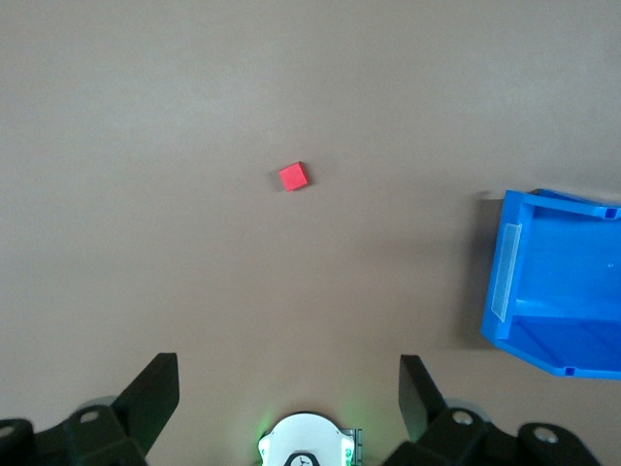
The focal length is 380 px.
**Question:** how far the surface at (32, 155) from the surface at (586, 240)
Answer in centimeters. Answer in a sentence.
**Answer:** The surface at (32, 155) and the surface at (586, 240) are 92.8 centimetres apart.

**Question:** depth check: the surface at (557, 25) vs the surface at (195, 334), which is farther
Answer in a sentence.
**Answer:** Ranking the surface at (557, 25) and the surface at (195, 334) by depth, the farther comes out as the surface at (195, 334).

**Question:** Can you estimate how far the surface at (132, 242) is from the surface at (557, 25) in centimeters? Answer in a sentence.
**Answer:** The straight-line distance between the surface at (557, 25) and the surface at (132, 242) is 74.7 centimetres.

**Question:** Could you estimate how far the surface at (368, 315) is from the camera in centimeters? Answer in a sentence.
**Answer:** Along the camera's viewing axis, the surface at (368, 315) is 66.2 centimetres out.

